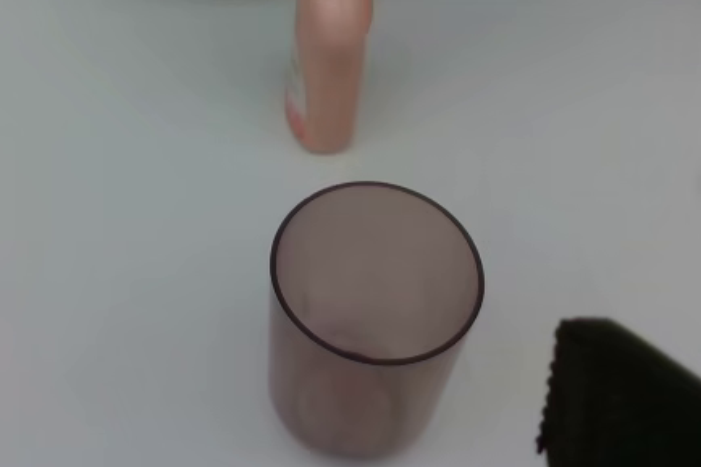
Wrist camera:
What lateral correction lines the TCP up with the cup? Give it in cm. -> 5.9 cm to the right
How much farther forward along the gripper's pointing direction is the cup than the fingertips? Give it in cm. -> roughly 21.5 cm
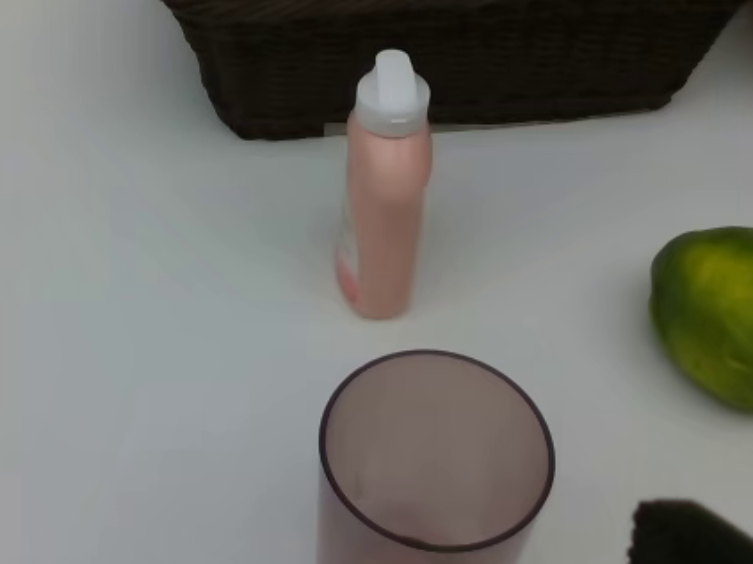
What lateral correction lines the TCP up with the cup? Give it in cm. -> 5.9 cm to the right
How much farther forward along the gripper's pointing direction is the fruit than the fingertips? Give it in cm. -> roughly 27.2 cm
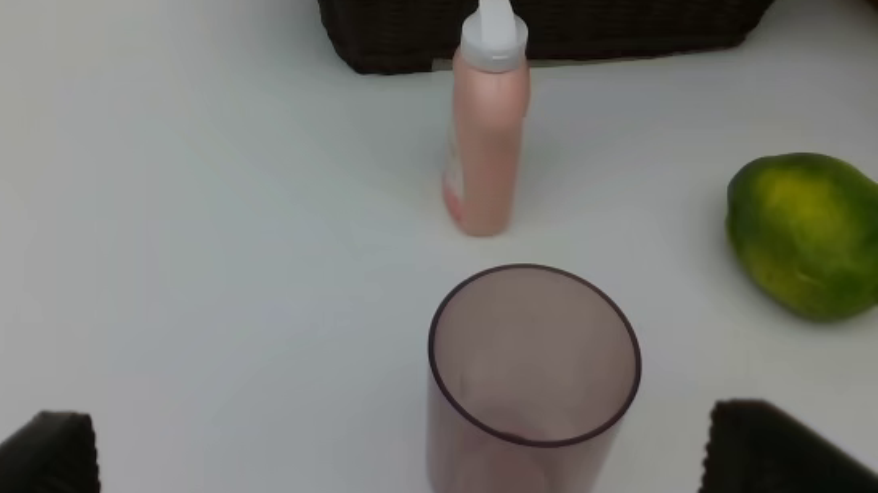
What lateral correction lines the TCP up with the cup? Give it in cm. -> 5.9 cm to the right
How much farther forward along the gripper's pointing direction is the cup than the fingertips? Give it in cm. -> roughly 21.4 cm
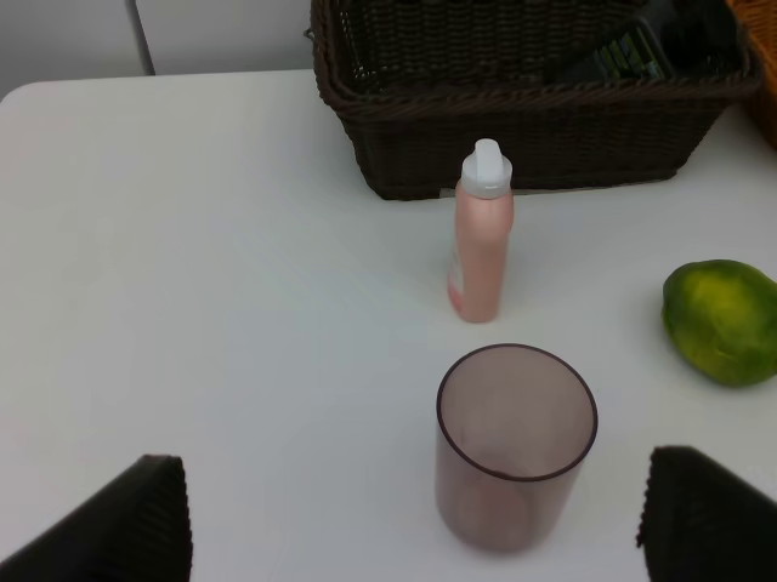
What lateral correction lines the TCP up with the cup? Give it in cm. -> 5.9 cm to the right
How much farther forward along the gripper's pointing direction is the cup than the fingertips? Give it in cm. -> roughly 21.5 cm
